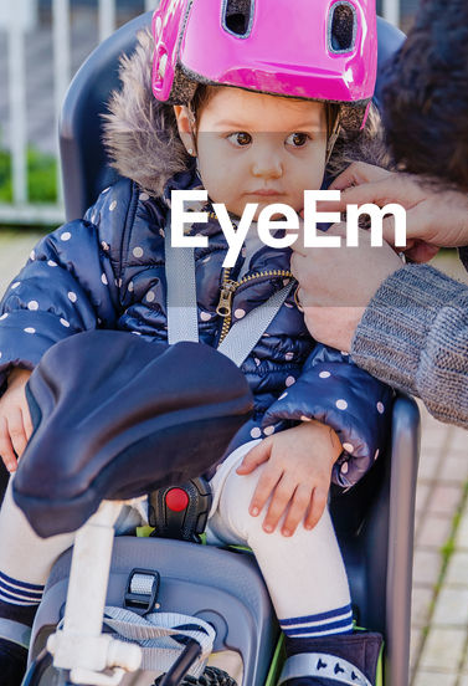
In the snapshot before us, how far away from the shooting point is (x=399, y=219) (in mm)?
2170

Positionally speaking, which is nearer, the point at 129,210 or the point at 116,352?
the point at 116,352

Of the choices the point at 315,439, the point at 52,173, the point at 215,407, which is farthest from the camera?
the point at 52,173

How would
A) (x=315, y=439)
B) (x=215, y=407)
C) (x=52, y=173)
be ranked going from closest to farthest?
(x=215, y=407), (x=315, y=439), (x=52, y=173)

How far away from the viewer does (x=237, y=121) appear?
216 centimetres

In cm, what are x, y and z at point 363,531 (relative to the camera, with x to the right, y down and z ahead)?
(18, 25, 218)

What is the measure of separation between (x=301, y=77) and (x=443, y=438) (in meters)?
2.67

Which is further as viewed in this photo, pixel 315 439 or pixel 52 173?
pixel 52 173

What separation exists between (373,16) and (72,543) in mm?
820

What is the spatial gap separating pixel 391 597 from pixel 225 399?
49cm

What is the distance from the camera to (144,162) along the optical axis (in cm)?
224

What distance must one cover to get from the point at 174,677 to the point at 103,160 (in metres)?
0.98

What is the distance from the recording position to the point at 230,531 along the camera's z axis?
2.10 m

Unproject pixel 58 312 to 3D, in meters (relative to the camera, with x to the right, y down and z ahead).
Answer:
(-0.24, -0.04, 2.16)

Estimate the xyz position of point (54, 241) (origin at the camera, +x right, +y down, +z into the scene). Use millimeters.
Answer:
(-254, -143, 2251)

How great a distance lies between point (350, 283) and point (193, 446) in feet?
1.33

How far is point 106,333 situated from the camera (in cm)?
176

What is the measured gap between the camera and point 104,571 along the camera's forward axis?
64.7 inches

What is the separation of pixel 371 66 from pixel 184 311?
1.39 ft

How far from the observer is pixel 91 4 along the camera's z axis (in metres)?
14.9

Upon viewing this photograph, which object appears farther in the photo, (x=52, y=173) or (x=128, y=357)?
(x=52, y=173)

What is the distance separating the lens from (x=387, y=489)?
2.05m

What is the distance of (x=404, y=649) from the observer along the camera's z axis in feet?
6.84
